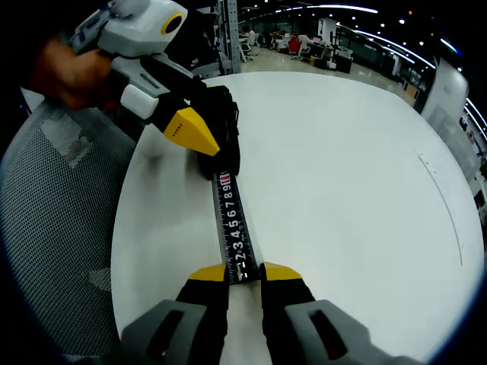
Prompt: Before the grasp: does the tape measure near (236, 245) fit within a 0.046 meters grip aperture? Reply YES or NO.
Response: YES

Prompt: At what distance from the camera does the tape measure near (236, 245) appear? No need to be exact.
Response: approx. 5 inches

